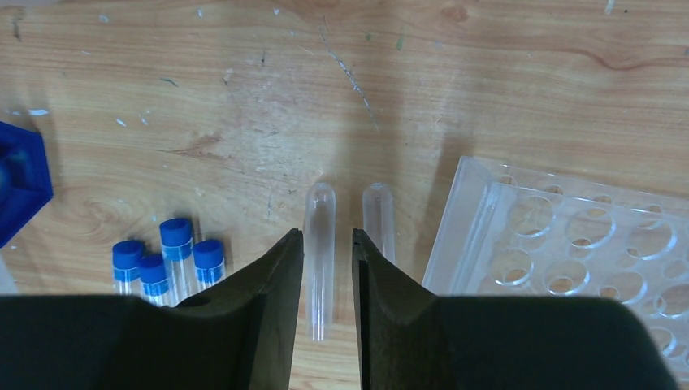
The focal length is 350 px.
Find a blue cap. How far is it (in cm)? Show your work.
Location: (209, 251)
Edges: (193, 254), (223, 254)
Span in pixels = 223 - 193 = 30 px
True span ≈ 1.3 cm
Depth = focal length · true span / span in pixels = 350 · 1.3 / 30 = 15.2 cm
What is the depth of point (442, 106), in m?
0.133
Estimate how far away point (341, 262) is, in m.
0.162
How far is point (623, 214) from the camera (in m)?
0.138
